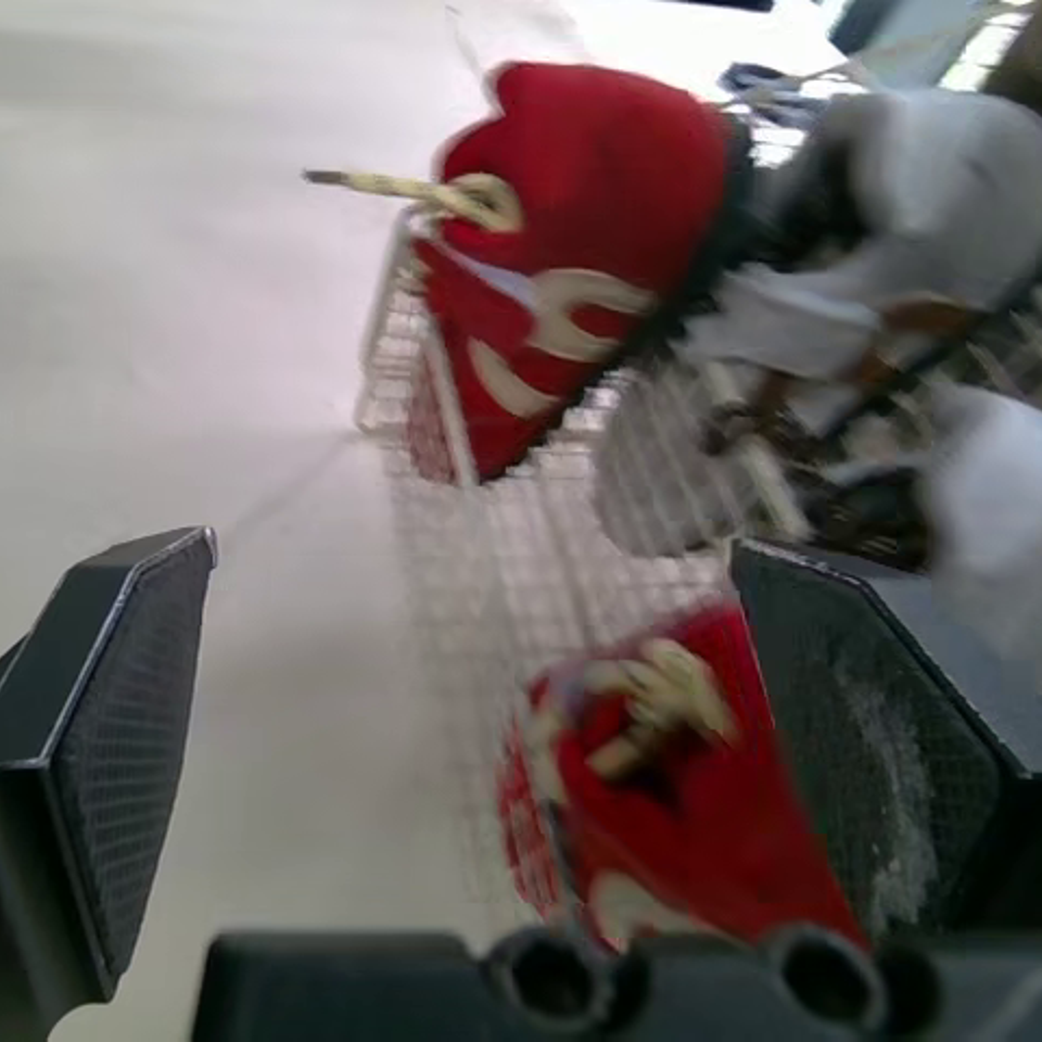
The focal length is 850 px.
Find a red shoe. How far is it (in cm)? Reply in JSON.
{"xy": [615, 163], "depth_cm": 21.1}
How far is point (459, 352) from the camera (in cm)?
27.3
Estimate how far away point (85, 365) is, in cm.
35.4
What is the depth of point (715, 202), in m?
0.214
